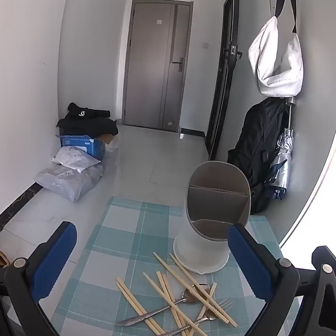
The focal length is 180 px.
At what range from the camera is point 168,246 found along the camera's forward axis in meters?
0.342

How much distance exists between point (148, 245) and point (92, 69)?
175.0 centimetres

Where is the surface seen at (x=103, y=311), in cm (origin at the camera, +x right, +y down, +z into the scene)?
(-9.2, 21.6, 19.3)

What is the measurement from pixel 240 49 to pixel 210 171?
3.298 ft

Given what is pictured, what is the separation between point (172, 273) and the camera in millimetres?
282

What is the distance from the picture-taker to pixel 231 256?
0.332 metres

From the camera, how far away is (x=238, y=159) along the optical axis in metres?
0.579

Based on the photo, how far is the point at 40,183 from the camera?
959mm

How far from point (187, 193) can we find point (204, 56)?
2.384 metres

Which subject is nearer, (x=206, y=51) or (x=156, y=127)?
(x=206, y=51)

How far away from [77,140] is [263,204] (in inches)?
48.46

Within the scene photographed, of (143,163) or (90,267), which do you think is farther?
(143,163)

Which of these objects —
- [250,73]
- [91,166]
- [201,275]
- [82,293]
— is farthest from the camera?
[91,166]

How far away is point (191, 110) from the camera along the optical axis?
241.8 centimetres

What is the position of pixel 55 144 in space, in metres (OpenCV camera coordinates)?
(-0.821, -0.180, 1.131)

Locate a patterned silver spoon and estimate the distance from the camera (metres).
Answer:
(166, 308), 0.217 metres

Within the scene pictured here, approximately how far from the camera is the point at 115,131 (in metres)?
1.559

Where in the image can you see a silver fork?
(180, 329)

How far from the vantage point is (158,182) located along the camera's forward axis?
1.326m
